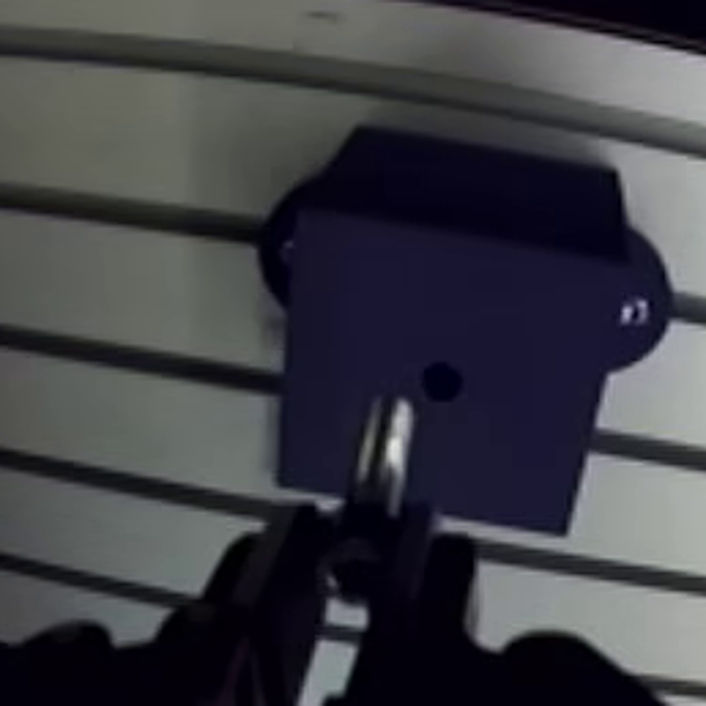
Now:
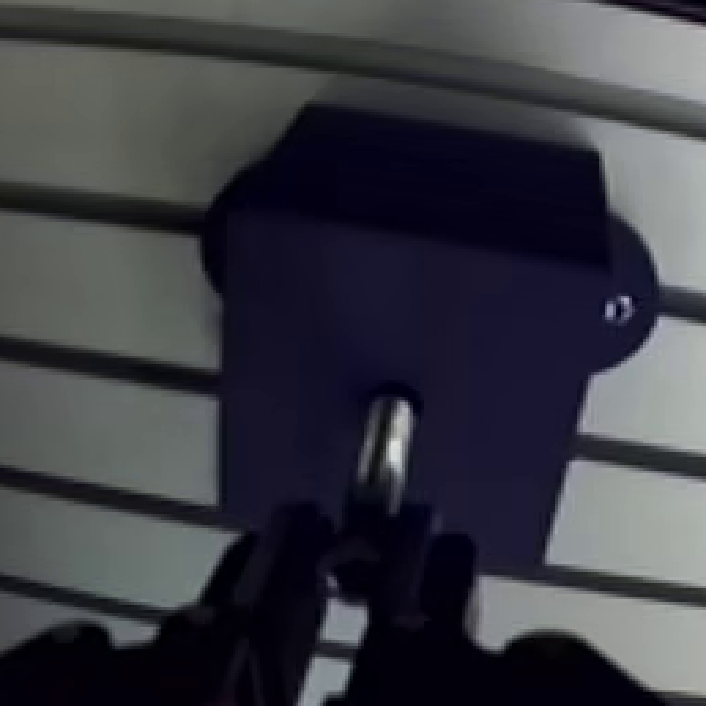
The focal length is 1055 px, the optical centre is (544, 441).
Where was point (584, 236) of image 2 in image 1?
[604, 246]
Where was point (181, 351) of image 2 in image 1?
[241, 352]
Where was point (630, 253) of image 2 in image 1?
[645, 261]
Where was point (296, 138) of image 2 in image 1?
[348, 157]
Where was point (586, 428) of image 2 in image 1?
[603, 423]
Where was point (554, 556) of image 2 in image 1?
[571, 544]
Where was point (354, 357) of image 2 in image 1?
[403, 342]
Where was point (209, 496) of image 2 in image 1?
[267, 491]
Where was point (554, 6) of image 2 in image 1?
[577, 41]
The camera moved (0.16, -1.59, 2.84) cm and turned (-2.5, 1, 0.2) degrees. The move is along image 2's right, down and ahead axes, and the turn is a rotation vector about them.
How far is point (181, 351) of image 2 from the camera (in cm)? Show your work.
In image 1: (241, 352)
Lens distortion: too large to triangulate
Depth by eye ≈ 28.5 cm
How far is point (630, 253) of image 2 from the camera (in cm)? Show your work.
In image 1: (645, 261)
Lens distortion: small
With the camera's turn undone = (645, 261) rotated by (2.5, -1, -0.2) degrees = (627, 213)
Disparity in y = 213 - 253 = -40 px
Pixels from centre = 213 - 441 = -228 px
Depth = (focal length · move down - pixels from centre · move ahead) / disparity = (1055 · (-1.59) - (-228) · 2.84) / (-40) = (-1677.45 - (-647.52)) / (-40) = -1029.93 / (-40) = 25.7 cm
